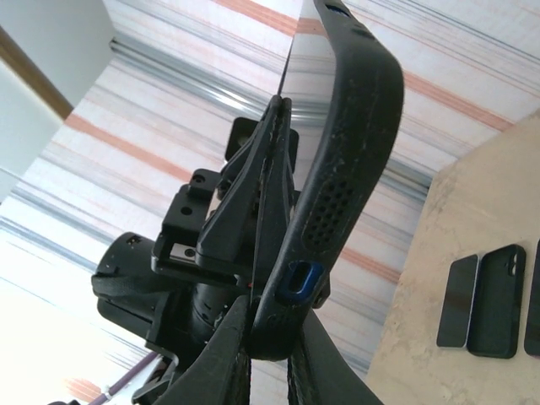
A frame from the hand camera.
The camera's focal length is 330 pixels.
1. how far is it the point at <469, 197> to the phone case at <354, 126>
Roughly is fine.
69 cm
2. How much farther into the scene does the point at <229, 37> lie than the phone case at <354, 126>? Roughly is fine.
68 cm
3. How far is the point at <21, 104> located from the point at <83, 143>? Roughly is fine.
151 cm
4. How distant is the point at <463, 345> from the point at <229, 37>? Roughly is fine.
72 cm
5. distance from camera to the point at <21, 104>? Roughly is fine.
194 cm
